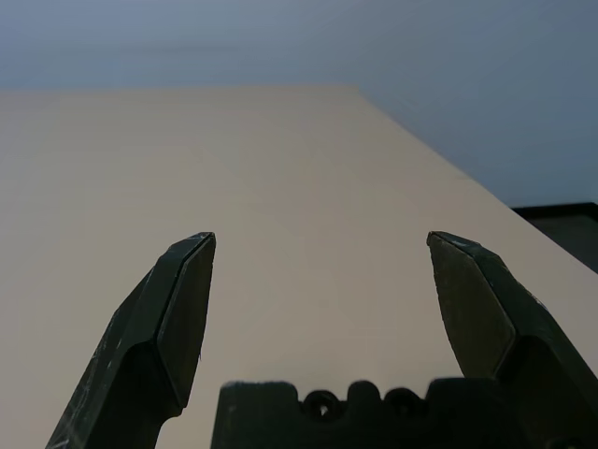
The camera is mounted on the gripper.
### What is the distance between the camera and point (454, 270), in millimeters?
The camera is 102mm from point (454, 270).

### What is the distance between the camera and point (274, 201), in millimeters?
The camera is 423mm from point (274, 201).

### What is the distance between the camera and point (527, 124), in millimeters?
The camera is 1034mm from point (527, 124).

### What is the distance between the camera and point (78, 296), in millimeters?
The camera is 284mm from point (78, 296).

